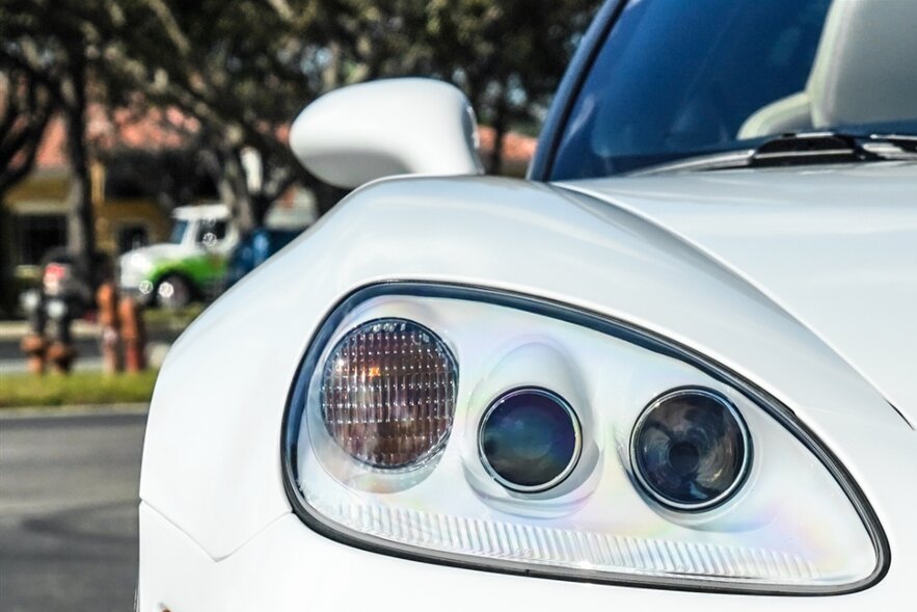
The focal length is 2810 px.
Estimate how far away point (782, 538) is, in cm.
194.2
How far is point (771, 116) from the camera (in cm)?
296.3
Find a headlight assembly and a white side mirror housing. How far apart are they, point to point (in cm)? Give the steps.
Headlight assembly: pixel (561, 449), depth ≈ 200.0 cm
White side mirror housing: pixel (387, 132), depth ≈ 290.7 cm
Offset across the image ≈ 40.4 cm
Depth offset = 290.7 - 200.0 = 90.7 cm
Straight-line distance = √(offset across the image² + depth offset²) = √(40.4² + 90.7²) = 99.3 cm
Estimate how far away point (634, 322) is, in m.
2.016
